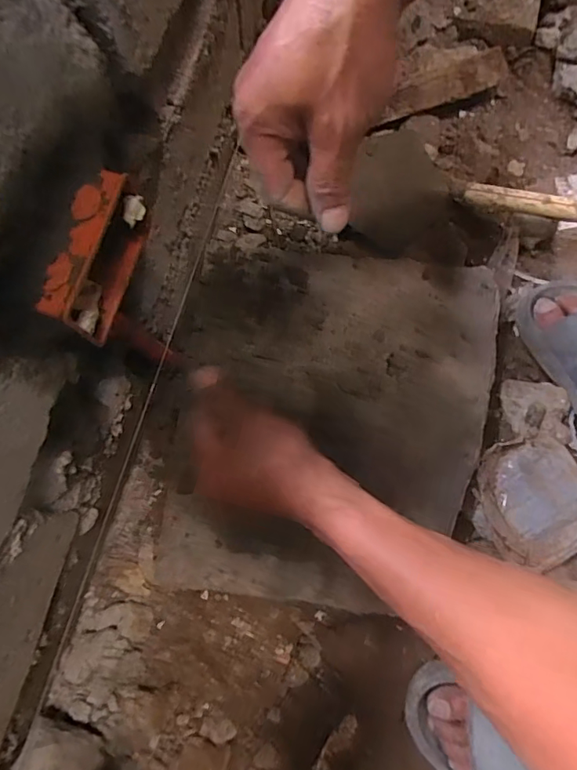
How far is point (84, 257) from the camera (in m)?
0.325
